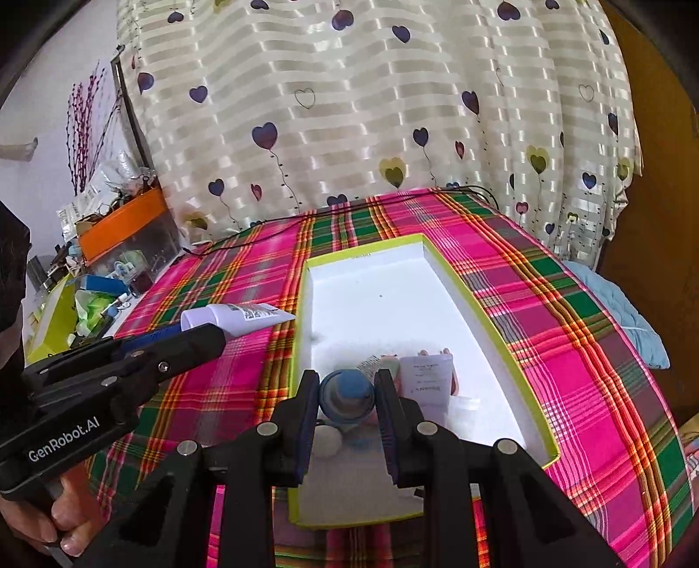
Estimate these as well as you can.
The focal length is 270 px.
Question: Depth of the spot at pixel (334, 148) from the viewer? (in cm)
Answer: ~52 cm

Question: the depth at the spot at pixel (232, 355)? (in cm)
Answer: ~27 cm

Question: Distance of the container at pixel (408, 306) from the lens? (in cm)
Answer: ~27 cm

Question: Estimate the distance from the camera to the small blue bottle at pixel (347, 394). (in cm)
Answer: ~11 cm

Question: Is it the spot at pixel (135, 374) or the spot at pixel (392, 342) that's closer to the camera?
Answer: the spot at pixel (135, 374)

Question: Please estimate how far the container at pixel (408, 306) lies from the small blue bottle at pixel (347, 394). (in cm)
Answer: ~18 cm

